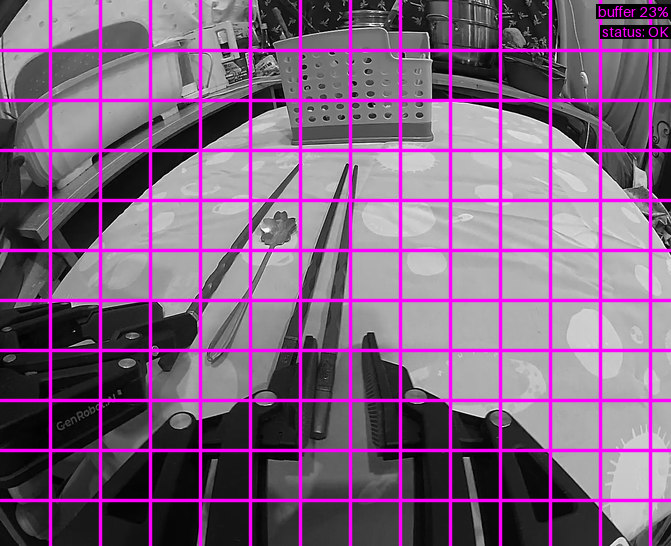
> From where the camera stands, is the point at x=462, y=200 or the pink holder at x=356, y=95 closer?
The point at x=462, y=200.
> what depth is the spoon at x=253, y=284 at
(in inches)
6.6 inches.
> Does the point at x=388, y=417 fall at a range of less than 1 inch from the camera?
Nope.
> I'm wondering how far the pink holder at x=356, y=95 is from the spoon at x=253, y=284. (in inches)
10.1 inches.
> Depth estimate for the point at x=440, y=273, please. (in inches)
6.1 inches.
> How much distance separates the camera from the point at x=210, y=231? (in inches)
8.6 inches.
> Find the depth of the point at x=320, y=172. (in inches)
10.5 inches.
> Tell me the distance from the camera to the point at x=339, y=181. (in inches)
9.7 inches.
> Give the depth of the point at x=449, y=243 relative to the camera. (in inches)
6.7 inches.
